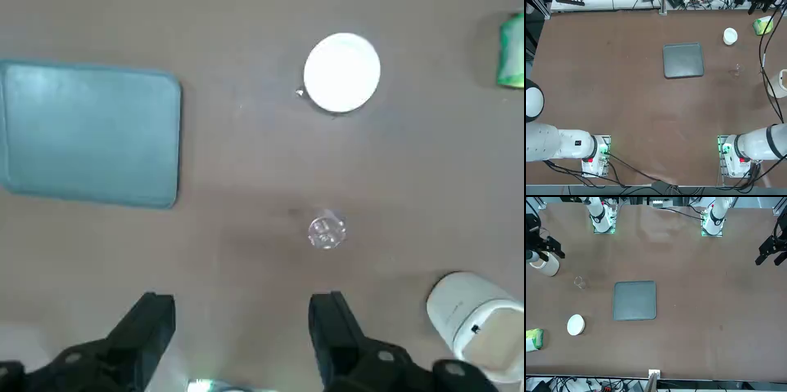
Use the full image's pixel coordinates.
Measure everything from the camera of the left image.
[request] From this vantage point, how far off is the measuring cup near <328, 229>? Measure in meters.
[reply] 0.605 meters
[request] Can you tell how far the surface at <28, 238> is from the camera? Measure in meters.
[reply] 0.641 meters
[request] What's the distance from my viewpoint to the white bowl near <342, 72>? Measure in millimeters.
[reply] 534 millimeters
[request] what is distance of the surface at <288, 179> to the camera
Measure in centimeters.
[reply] 58.8 centimeters
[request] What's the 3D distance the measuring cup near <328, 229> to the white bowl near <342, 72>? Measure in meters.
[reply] 0.284 meters
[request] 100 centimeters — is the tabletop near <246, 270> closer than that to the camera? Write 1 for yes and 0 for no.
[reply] 1
